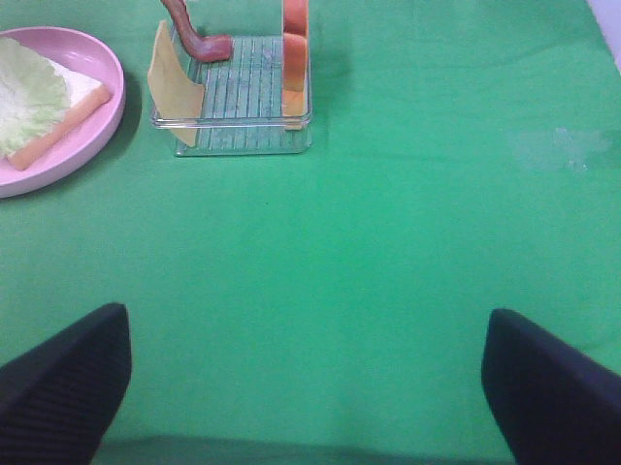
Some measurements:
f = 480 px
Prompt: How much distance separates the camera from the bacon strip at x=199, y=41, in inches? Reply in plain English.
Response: The depth at the bacon strip at x=199, y=41 is 19.3 inches.

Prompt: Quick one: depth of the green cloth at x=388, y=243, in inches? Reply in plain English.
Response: The image puts the green cloth at x=388, y=243 at a depth of 14.8 inches.

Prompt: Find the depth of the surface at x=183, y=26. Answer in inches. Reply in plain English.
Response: The surface at x=183, y=26 lies at roughly 18.4 inches from the camera.

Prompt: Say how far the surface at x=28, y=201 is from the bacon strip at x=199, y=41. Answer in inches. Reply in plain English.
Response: The straight-line distance between the surface at x=28, y=201 and the bacon strip at x=199, y=41 is 8.8 inches.

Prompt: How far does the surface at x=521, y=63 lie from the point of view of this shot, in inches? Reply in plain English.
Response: The surface at x=521, y=63 sits 19.3 inches from the camera.

